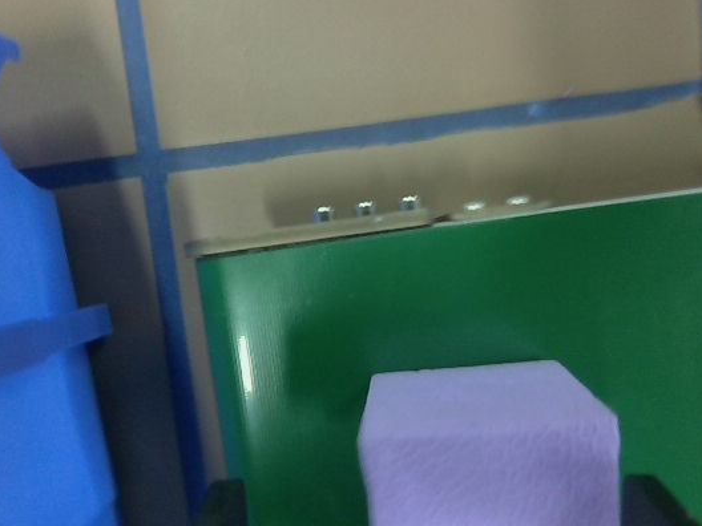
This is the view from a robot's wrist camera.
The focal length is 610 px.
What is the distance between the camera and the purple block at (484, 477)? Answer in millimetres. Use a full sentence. The distance between the lens and the purple block at (484, 477) is 157 mm.
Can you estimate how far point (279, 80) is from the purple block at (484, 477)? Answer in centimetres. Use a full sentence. Going straight from the purple block at (484, 477) to point (279, 80) covers 18.2 cm.
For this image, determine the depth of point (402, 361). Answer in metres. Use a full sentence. Seen from the camera, point (402, 361) lies at a depth of 0.199 m.
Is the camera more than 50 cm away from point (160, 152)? No
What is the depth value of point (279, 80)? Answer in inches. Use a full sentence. Seen from the camera, point (279, 80) lies at a depth of 10.4 in.
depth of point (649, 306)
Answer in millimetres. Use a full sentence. Along the camera's viewing axis, point (649, 306) is 193 mm out.
